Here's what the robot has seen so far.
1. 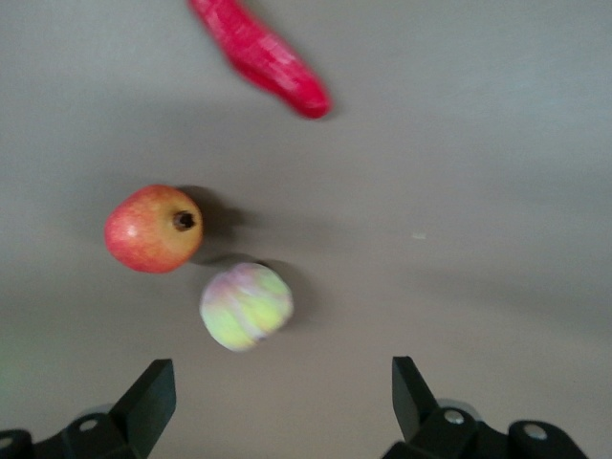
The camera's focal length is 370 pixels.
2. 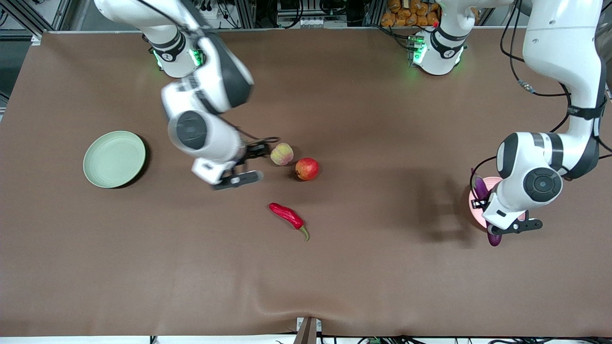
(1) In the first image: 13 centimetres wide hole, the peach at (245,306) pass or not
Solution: yes
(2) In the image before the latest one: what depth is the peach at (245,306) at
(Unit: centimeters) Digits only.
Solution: 30.4
